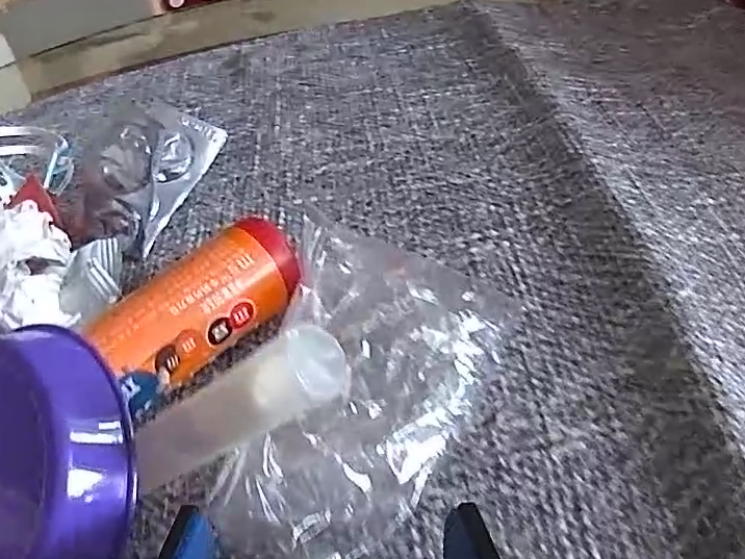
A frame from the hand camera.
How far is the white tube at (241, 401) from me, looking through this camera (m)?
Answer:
0.11 m.
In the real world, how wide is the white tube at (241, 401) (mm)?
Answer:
13 mm.
